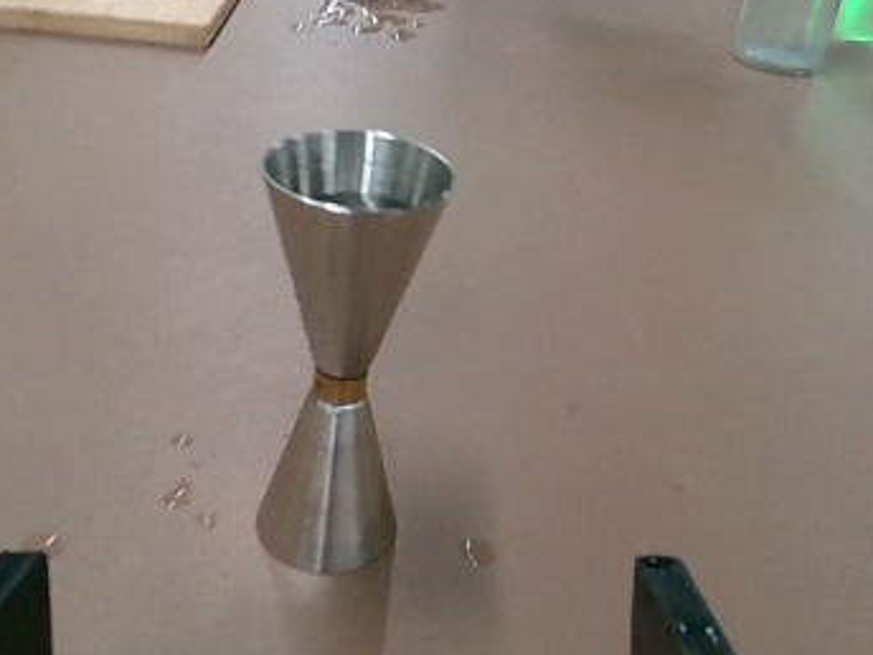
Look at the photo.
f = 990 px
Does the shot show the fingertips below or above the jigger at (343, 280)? Below.
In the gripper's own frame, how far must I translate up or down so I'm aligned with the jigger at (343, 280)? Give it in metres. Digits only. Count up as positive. 0.036
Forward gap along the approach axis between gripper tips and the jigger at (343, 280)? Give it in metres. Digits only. 0.079
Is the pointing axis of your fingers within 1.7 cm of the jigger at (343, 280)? No.
